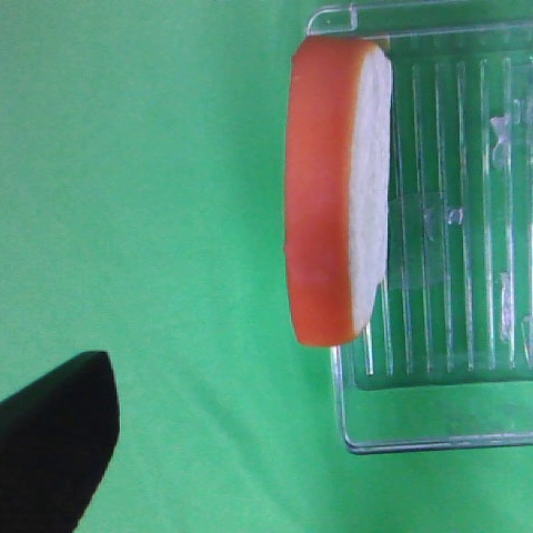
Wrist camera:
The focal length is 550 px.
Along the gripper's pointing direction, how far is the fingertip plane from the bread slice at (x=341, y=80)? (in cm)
The gripper's remaining advance to be level with the bread slice at (x=341, y=80) is 4.6 cm.
